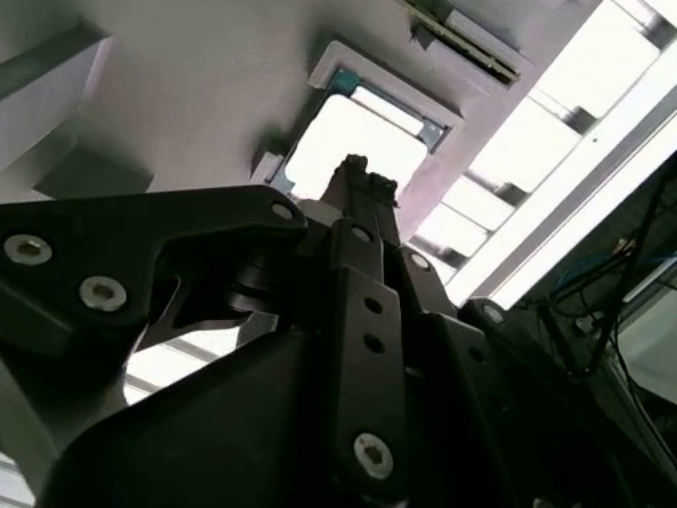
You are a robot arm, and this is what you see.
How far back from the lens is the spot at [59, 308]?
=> Roughly 6.7 cm from the viewpoint.
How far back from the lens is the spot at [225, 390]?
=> Roughly 7.2 cm from the viewpoint.
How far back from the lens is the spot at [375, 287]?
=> Roughly 10.1 cm from the viewpoint.
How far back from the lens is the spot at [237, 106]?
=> Roughly 19.9 cm from the viewpoint.
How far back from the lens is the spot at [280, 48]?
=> Roughly 18.7 cm from the viewpoint.
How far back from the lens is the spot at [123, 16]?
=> Roughly 17.9 cm from the viewpoint.
